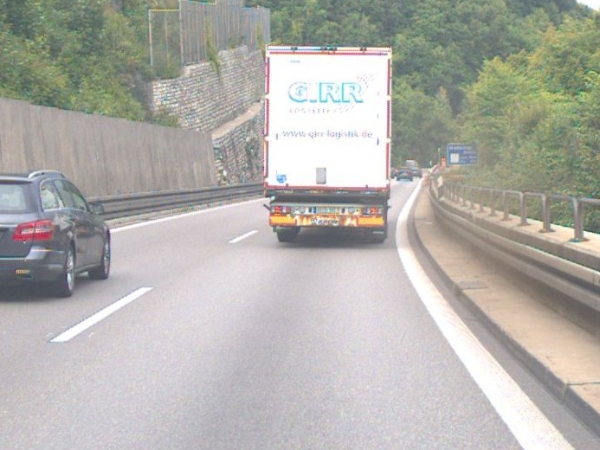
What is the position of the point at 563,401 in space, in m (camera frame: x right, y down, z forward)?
(1.81, 1.16, 9.67)

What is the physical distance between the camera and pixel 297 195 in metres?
27.4

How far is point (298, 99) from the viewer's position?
1076 inches

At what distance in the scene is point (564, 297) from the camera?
13.8 meters

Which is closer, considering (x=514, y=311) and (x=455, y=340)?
(x=455, y=340)

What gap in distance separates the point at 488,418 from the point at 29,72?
34096 mm

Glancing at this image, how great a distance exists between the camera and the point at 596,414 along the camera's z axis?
8.83 meters

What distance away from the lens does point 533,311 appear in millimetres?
14385

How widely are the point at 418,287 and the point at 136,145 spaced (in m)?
28.9

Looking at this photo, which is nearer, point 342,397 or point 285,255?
point 342,397

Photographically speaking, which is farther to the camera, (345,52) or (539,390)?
(345,52)

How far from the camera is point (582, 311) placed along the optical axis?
42.4 feet

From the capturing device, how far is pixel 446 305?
16538mm

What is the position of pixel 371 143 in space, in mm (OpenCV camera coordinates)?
(1407, -1515, 27220)

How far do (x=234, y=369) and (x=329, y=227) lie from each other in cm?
1667

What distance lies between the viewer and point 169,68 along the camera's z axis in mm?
65273

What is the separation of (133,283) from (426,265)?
6193 millimetres

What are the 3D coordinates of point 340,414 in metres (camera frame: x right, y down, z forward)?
(0.26, 1.15, 9.01)

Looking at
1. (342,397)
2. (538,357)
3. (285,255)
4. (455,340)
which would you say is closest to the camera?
(342,397)

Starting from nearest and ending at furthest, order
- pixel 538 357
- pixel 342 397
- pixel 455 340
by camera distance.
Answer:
pixel 342 397 < pixel 538 357 < pixel 455 340

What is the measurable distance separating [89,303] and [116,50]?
4606 cm

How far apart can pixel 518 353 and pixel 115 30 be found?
51.7m

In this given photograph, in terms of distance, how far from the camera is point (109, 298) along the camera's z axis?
17211 mm
